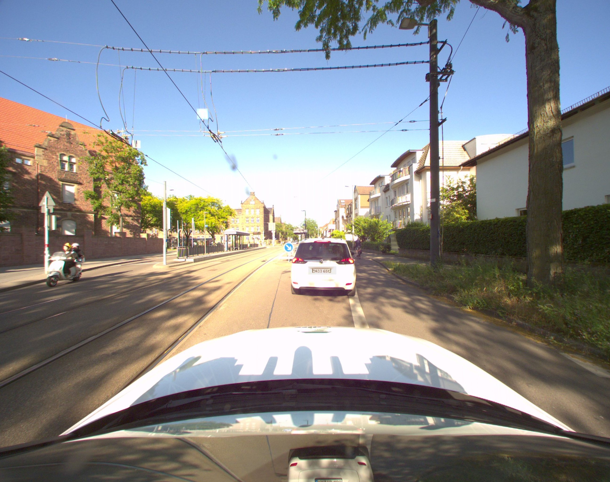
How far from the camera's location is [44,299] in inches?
259

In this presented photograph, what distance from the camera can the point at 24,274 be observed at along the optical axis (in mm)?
11174

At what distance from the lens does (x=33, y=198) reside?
28.3 metres

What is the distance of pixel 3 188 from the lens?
54.6ft

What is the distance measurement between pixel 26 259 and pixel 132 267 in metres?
7.46

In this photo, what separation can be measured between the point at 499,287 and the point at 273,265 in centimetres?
1165

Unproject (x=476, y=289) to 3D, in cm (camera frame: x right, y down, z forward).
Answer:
(401, 118, 548)

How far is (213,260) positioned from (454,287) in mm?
18647

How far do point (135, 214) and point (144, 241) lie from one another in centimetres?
1217

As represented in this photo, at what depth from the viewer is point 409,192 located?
84.0 feet

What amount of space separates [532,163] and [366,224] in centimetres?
2580

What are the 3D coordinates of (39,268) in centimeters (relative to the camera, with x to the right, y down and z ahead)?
(-1627, 171, 1379)

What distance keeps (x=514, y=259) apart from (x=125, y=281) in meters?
13.6

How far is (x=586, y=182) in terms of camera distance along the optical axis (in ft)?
34.4

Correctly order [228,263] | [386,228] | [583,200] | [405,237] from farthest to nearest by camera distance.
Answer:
[386,228], [405,237], [228,263], [583,200]

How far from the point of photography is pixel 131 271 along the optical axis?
1266cm

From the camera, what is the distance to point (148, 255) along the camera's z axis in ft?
93.3

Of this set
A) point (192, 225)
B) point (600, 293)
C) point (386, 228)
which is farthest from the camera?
point (192, 225)

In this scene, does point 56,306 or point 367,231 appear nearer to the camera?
point 56,306

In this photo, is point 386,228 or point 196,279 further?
point 386,228

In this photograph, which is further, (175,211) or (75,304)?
(175,211)

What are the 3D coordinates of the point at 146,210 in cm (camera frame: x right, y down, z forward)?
(-3868, -682, 5418)

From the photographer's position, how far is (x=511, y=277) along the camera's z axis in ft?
15.7
